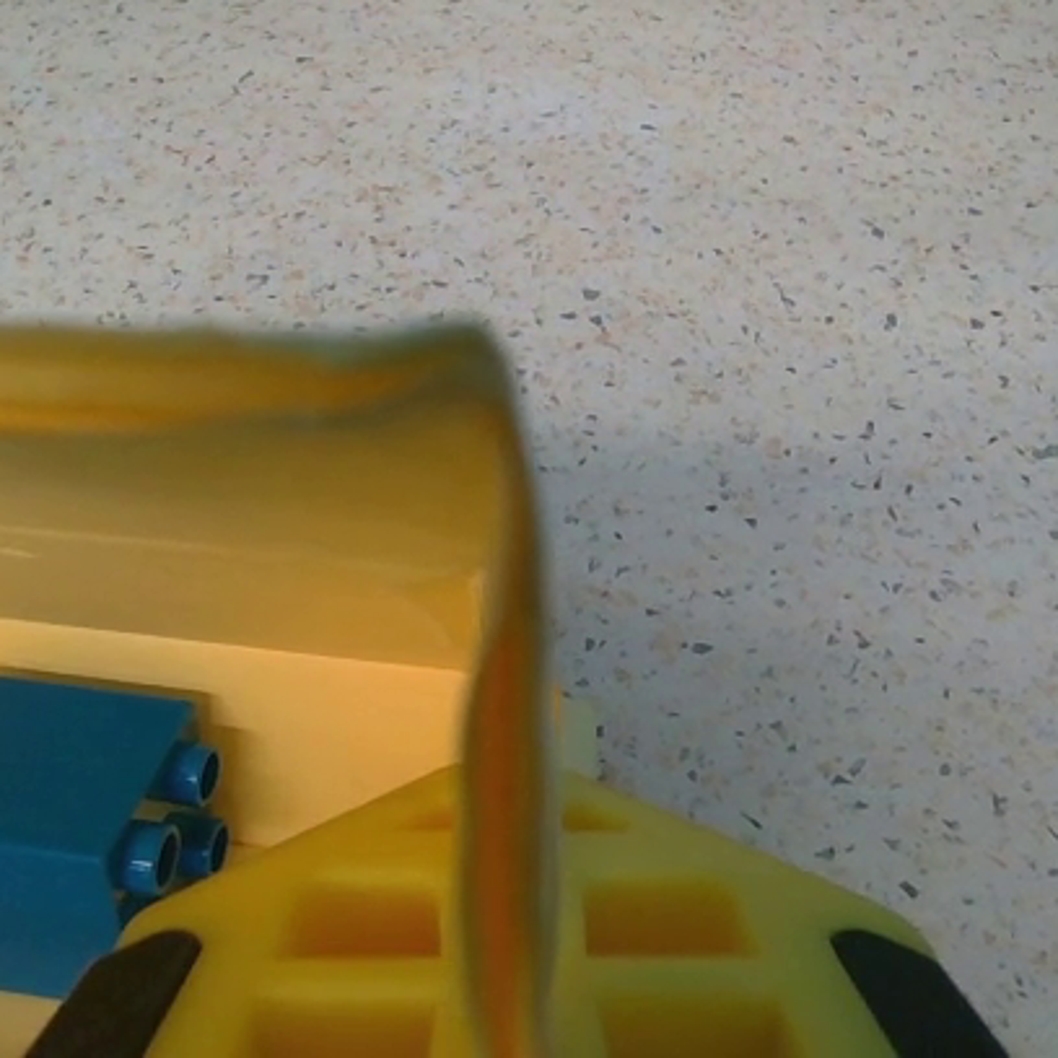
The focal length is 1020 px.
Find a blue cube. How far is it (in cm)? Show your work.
Location: (40, 810)
Endpoints: (10, 988), (53, 682)
Apparent size = sqrt((53 - 10)^2 + (988 - 682)^2) = 309 px
True size ≈ 4.3 cm
Depth = focal length * true size / apparent size = 1020 * 4.3 / 309 = 14.2 cm
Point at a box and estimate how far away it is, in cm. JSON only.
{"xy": [294, 571], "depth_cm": 14.4}
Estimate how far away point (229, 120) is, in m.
0.298
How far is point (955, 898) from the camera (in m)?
0.166
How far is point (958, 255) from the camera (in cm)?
25.6
